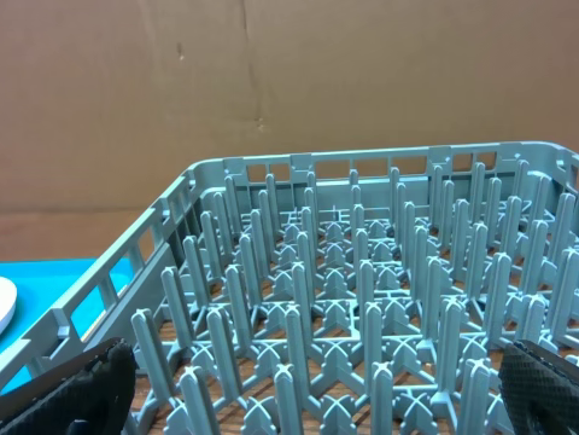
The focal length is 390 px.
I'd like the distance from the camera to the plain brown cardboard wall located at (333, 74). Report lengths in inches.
21.6 in
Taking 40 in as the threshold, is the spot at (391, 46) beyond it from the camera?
no
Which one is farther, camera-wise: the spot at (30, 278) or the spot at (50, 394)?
the spot at (30, 278)
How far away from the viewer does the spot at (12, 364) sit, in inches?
9.1 in
